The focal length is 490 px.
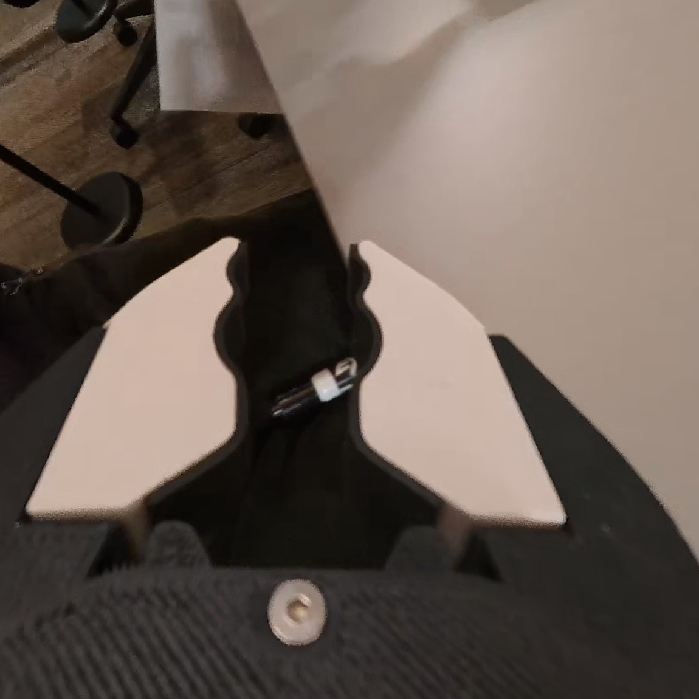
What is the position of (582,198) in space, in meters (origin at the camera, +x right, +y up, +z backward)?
(0.085, 0.058, -0.185)

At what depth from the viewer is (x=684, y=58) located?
0.609 feet

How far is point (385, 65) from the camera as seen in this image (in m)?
0.219

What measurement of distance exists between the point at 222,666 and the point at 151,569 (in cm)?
1.5

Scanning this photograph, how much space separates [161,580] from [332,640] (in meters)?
0.019

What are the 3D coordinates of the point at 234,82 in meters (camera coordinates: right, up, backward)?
(-0.210, 0.484, -0.800)

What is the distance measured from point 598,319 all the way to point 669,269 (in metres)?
0.028

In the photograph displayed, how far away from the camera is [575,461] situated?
78 mm

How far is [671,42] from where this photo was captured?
0.188 meters

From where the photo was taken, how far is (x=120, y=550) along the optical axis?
6.5cm

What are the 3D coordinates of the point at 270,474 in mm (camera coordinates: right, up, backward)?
(-42, -60, -257)

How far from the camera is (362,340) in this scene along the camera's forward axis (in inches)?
4.18

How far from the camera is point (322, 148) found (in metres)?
0.218

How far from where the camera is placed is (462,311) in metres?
0.104

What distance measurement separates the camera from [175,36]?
2.284 feet

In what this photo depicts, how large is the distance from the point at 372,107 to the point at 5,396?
235 mm
